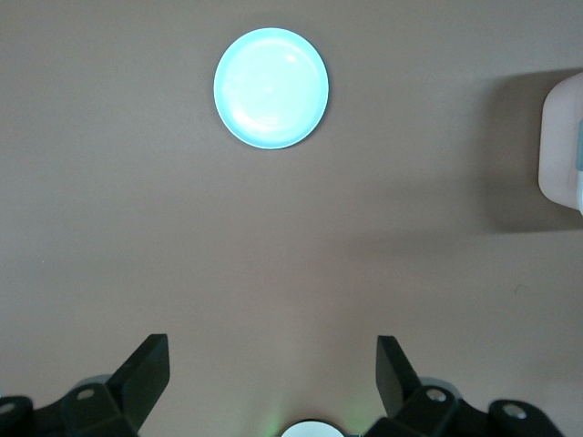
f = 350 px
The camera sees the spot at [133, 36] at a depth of 57.8 cm.
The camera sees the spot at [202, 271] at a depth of 65.4 cm.
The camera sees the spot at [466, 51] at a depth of 54.9 cm.
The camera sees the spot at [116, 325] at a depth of 68.9 cm.
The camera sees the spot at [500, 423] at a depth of 9.2 cm.
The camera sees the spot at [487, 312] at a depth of 63.5 cm.
